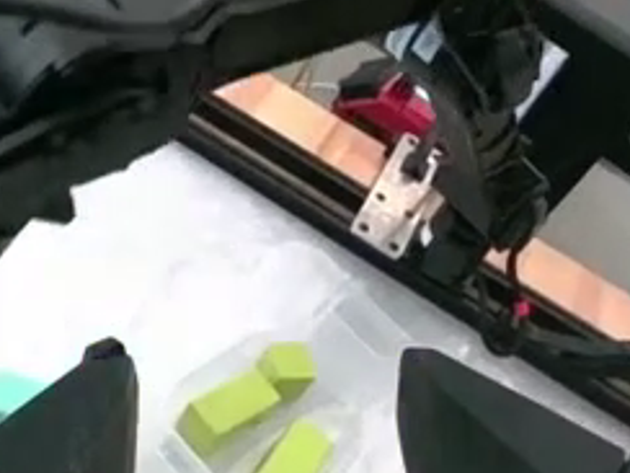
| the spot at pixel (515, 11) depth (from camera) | 37.5 centimeters |
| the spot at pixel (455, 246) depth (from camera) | 72.8 centimeters |
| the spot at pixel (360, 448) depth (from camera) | 60.3 centimeters |
